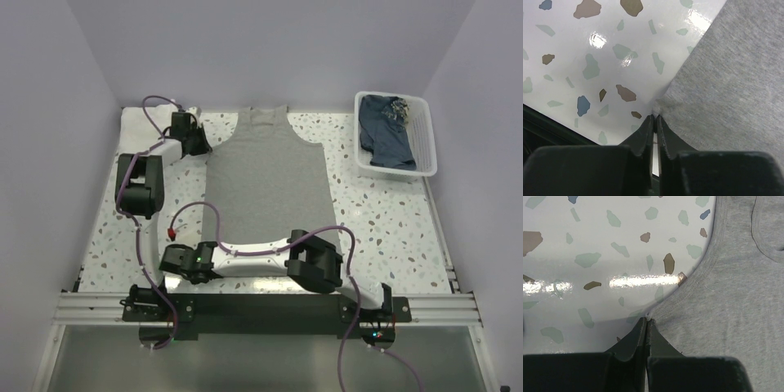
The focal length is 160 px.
1. Pixel (700, 24) closer than 6.2 cm to the lens? Answer yes or no.
no
2. How far off is pixel (709, 118) from the grey cloth @ (727, 81), in cm? Leave out the unit.
3.7
3. What's the range from the camera to pixel (585, 16), in cm? Leave out the unit.
12.3
4. Which object has the greater depth, pixel (742, 33) or pixel (704, 107)?
pixel (704, 107)
